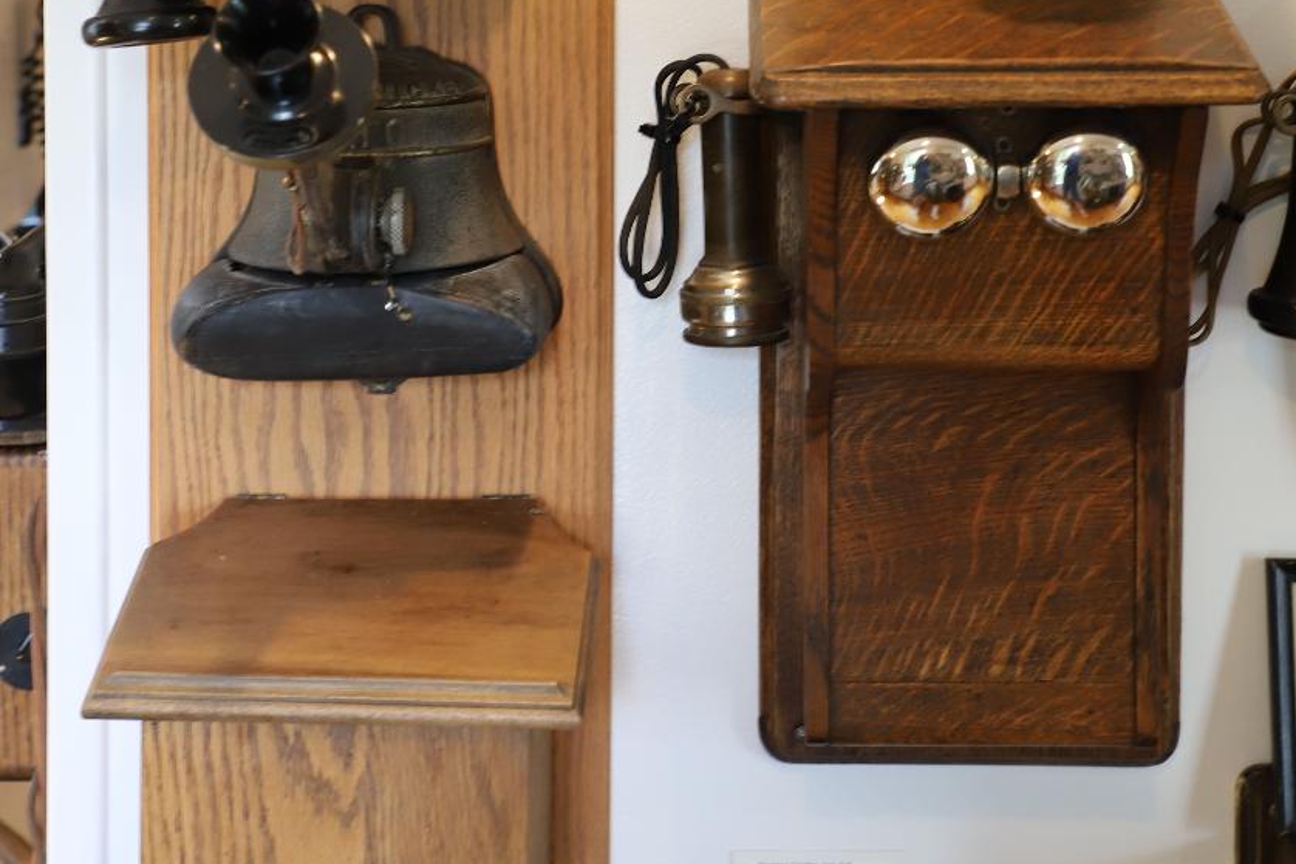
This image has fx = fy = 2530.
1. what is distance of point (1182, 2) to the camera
The camera sees point (1182, 2) at a depth of 1.28 metres.
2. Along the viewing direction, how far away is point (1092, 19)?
Point (1092, 19) sits 1.26 metres from the camera.
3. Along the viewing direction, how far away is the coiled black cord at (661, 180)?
The estimated depth of the coiled black cord at (661, 180) from the camera is 1.39 metres.
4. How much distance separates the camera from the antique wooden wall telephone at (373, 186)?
The antique wooden wall telephone at (373, 186) is at a depth of 1.31 metres.
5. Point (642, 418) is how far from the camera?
Measured from the camera, point (642, 418) is 1.41 metres away.
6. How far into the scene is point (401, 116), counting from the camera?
By my estimate, point (401, 116) is 1.32 metres from the camera.
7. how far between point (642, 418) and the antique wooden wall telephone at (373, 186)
The distance from point (642, 418) to the antique wooden wall telephone at (373, 186) is 0.22 metres.
